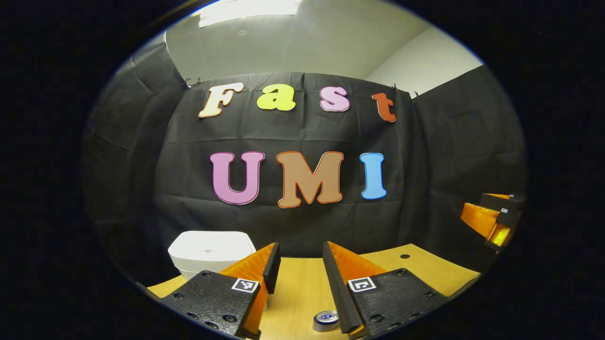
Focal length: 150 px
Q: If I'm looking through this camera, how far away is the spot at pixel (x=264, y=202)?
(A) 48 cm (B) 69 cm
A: (B)
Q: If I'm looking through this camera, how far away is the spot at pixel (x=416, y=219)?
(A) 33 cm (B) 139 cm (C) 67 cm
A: (C)
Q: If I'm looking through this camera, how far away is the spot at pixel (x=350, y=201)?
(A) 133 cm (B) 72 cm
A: (B)
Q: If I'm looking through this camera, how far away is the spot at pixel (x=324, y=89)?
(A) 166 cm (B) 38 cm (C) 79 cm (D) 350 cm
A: (C)
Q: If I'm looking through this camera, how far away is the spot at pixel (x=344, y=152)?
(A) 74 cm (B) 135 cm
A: (A)
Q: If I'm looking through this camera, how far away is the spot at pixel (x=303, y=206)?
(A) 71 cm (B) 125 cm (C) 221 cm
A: (A)
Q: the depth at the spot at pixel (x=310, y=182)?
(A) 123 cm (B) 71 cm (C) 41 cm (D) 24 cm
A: (B)
